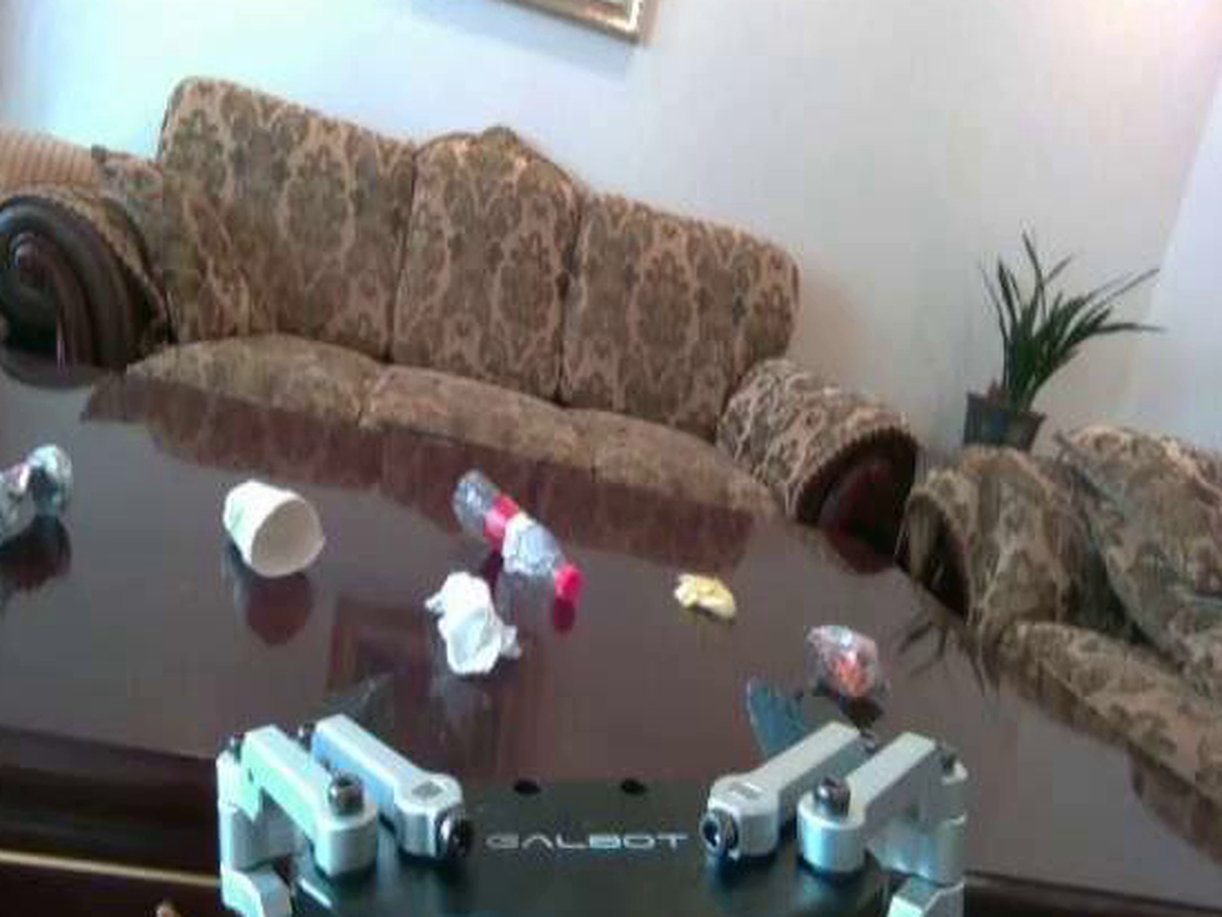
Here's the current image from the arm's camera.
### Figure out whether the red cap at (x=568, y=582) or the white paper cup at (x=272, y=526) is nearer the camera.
white paper cup

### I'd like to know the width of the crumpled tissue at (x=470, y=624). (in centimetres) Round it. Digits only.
6

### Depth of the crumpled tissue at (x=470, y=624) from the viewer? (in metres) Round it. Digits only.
0.72

